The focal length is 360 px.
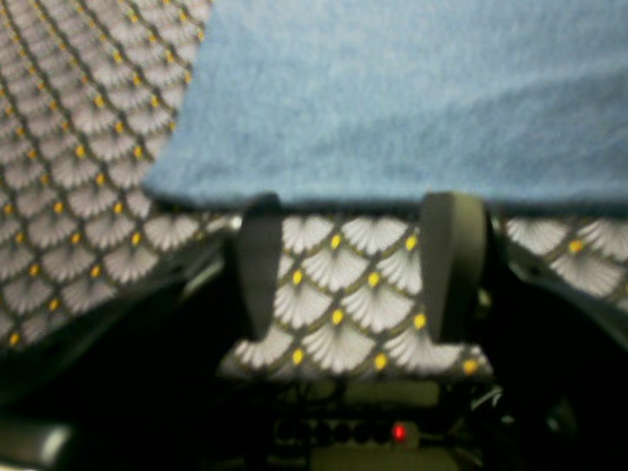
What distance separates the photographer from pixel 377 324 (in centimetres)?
17.0

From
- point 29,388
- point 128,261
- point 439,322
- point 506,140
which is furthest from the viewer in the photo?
point 128,261

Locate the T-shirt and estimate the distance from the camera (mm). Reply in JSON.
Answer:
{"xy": [453, 97], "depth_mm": 205}

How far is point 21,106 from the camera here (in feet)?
0.942

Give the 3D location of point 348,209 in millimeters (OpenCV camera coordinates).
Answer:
(20, -14, 196)

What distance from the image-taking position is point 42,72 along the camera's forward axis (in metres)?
0.293

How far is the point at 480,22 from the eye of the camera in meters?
0.219

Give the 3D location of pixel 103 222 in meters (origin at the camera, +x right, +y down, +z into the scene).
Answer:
(-0.126, -0.008, 0.232)

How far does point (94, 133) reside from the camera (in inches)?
10.24

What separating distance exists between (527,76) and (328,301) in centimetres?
17.6

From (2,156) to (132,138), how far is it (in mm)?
100

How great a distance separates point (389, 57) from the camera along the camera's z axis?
0.742ft

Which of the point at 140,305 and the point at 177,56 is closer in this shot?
the point at 140,305

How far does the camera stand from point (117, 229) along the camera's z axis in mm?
228

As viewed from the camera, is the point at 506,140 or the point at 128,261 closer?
the point at 506,140

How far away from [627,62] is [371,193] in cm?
16.8

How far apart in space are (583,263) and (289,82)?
0.202 metres

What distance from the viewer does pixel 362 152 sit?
20.6 cm
